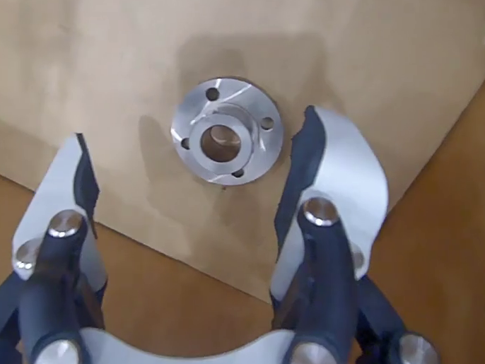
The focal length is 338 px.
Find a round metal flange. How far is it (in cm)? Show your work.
Location: (226, 139)
Endpoints: (189, 93), (266, 171)
Span in the image = sqrt((266 - 189)^2 + (171 - 93)^2) = 110 px
Actual span: about 5.5 cm
Distance = focal length * actual span / span in the image = 338 * 5.5 / 110 = 16.9 cm
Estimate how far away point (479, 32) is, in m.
0.138
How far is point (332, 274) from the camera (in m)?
0.072
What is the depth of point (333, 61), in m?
0.156
